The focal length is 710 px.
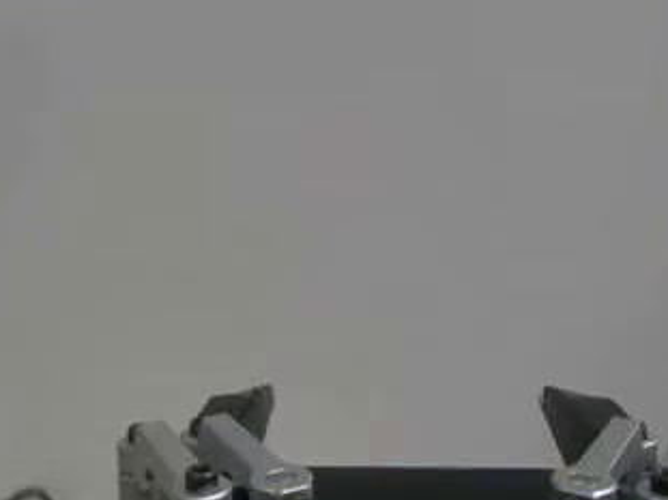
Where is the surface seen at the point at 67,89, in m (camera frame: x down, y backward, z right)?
(-0.140, -0.622, -0.231)

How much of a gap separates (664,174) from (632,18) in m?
0.105

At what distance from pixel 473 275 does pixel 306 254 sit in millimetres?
131

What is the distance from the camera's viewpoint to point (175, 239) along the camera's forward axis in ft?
1.946

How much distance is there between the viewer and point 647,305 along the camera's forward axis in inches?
18.10

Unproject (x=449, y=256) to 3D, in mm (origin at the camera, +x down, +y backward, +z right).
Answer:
(4, -502, 84)

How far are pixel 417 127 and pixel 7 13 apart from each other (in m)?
0.401

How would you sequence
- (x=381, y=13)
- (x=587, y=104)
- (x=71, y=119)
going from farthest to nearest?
(x=71, y=119), (x=381, y=13), (x=587, y=104)

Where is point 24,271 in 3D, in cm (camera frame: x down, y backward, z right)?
(1.9, -64.8, -27.7)

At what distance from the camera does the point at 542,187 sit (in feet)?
1.563

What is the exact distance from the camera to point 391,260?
0.519m

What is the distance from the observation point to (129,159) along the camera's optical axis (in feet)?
1.977

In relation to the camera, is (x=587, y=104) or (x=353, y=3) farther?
(x=353, y=3)

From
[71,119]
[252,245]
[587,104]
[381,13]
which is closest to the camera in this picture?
[587,104]

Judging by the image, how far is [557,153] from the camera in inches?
18.55

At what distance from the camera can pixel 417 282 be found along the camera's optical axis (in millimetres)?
512

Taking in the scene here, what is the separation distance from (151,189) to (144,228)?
0.109 ft

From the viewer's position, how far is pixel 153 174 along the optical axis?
0.596 metres

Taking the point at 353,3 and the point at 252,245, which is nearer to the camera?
the point at 353,3

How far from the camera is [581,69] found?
0.461 meters

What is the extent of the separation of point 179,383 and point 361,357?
0.160 m

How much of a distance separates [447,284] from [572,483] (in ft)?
1.174

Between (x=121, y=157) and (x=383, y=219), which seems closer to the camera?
(x=383, y=219)
